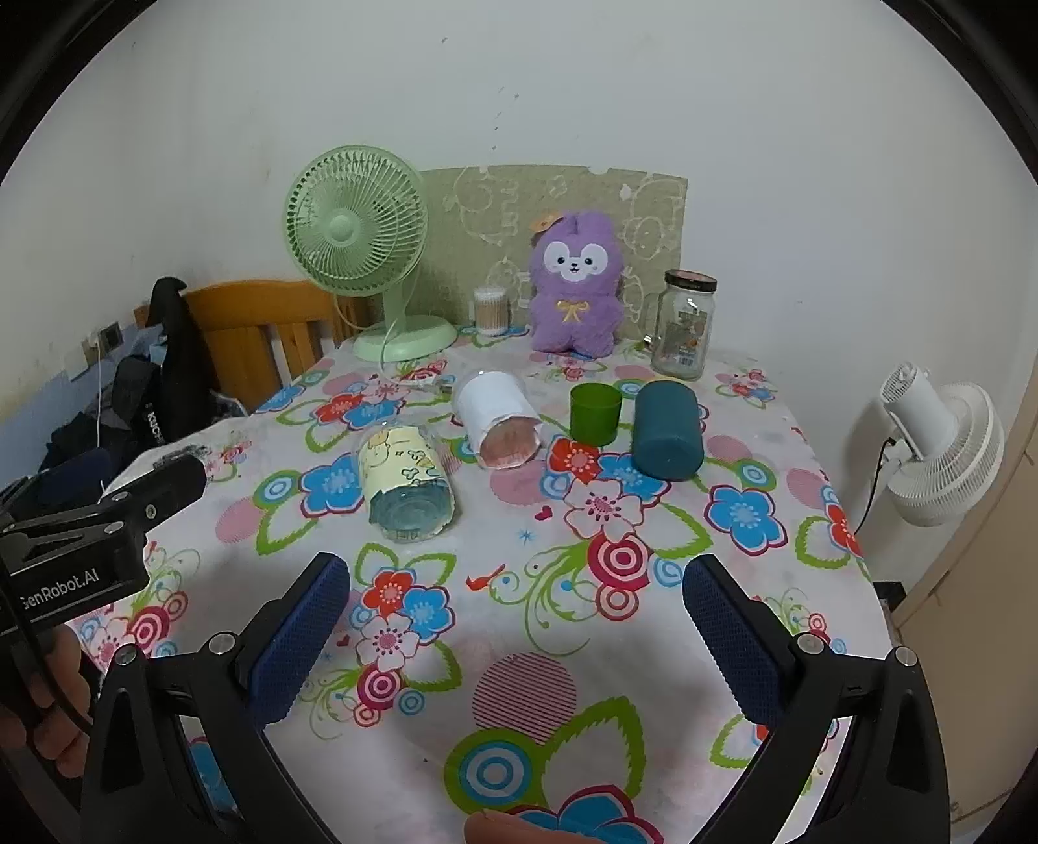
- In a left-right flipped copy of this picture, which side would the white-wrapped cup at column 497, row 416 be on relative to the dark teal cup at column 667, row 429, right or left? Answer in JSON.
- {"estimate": "right"}
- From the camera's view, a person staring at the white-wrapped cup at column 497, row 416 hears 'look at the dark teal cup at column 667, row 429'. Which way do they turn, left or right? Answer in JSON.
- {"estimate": "right"}
